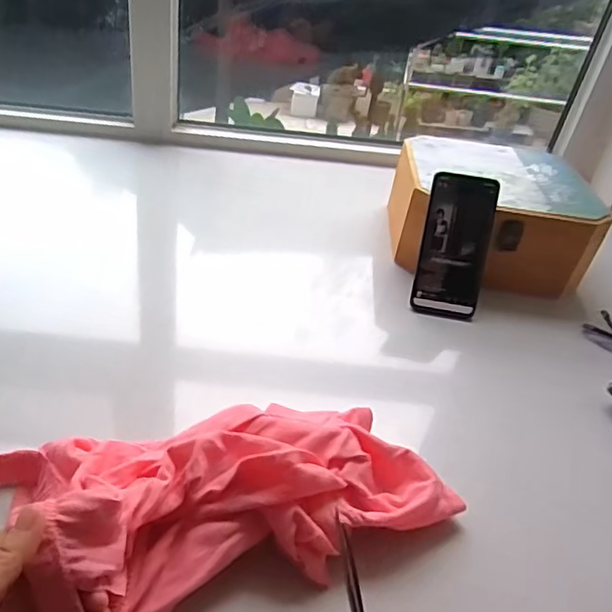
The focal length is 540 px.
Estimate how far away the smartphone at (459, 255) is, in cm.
64.6
